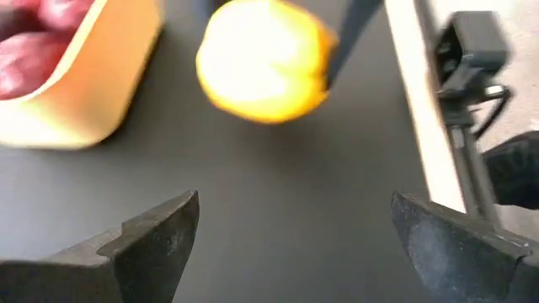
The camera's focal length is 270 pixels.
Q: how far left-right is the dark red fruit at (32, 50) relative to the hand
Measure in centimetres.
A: Something like 17.6 cm left.
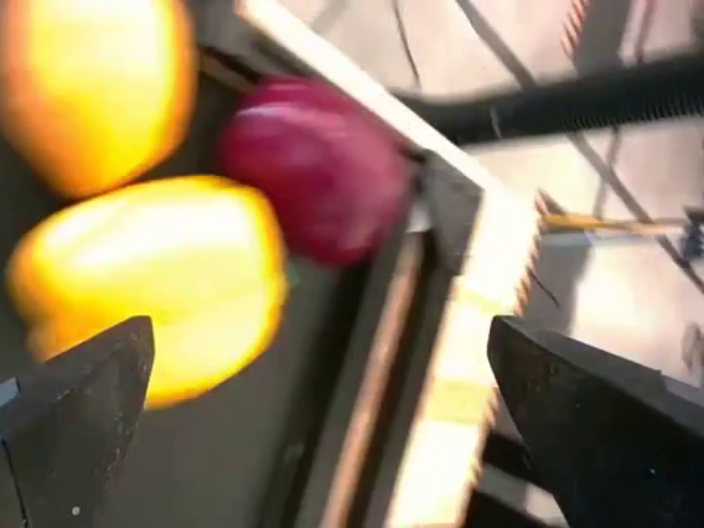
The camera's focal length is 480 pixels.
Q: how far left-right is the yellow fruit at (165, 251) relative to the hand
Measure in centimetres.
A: Something like 5.2 cm left.
